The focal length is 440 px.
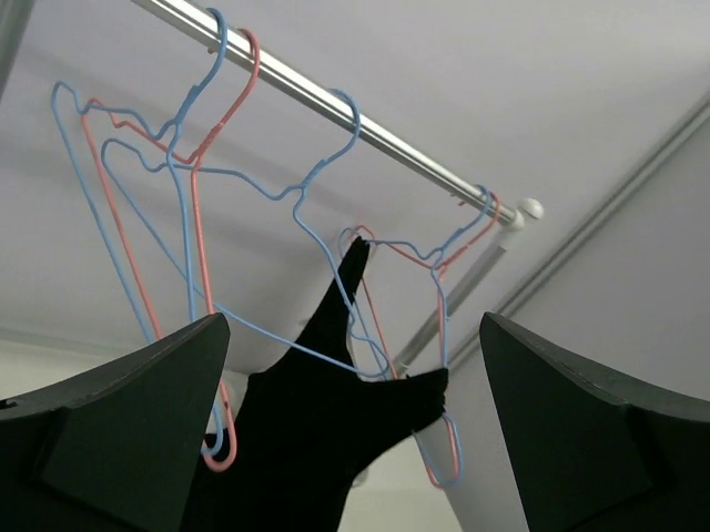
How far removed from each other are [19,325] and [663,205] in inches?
40.52

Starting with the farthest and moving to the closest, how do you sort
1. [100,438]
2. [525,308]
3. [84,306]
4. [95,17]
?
[525,308]
[84,306]
[95,17]
[100,438]

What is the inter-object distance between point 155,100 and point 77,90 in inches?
2.93

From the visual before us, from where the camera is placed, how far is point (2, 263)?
527 mm

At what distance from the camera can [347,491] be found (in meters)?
0.493

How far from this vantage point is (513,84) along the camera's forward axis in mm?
607

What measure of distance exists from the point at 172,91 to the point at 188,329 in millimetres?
442

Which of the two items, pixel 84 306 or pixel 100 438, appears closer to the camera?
pixel 100 438

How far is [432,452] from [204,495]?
57.5cm

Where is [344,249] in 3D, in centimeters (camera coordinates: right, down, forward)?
(-2.1, -3.7, 69.7)

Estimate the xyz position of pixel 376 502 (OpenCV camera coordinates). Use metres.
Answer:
(0.032, 0.388, 0.729)

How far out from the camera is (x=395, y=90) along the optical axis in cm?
56.0

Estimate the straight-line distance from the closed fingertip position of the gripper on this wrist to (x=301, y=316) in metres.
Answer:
0.618

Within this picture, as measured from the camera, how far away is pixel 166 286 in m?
0.627

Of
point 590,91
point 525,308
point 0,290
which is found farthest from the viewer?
point 525,308

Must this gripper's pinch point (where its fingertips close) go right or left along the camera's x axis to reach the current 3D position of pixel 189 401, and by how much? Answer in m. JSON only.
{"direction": "left", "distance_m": 0.044}

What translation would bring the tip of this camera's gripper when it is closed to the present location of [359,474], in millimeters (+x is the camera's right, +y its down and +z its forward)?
(5, 216, 349)

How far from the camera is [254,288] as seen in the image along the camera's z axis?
2.248 feet

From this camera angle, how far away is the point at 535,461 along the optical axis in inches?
4.19

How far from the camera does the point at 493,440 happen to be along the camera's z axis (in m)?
0.879

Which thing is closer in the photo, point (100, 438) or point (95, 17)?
point (100, 438)

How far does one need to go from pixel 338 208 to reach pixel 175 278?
25.7 cm

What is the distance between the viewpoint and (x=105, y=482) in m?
0.080

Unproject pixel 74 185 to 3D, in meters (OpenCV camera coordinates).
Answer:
(-0.329, -0.101, 0.501)

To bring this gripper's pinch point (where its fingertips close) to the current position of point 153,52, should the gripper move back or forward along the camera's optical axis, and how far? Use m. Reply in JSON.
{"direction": "forward", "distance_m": 0.300}

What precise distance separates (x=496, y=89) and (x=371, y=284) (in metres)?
0.363

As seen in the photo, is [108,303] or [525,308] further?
[525,308]
